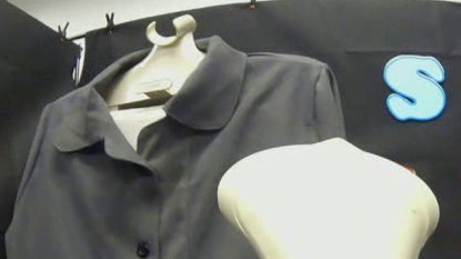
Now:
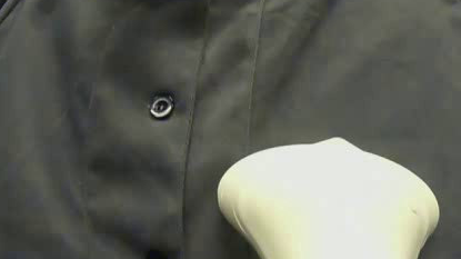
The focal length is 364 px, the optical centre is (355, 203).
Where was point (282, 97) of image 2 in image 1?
[204, 242]
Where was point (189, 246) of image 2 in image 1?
out of view
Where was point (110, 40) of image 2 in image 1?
[107, 204]
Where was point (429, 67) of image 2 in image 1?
hidden
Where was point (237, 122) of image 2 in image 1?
out of view
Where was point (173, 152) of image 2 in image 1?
out of view
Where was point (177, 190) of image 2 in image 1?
out of view
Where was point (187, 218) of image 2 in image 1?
out of view
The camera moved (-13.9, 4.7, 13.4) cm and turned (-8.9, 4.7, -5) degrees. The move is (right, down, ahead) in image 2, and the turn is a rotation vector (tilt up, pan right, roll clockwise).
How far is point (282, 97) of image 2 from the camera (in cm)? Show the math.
In image 1: (204, 242)
Lens distortion: too large to triangulate
Depth by eye ≈ 19.6 cm
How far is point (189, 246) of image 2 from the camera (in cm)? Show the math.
In image 1: out of view, so can't triangulate
Depth by eye ≈ 18.2 cm
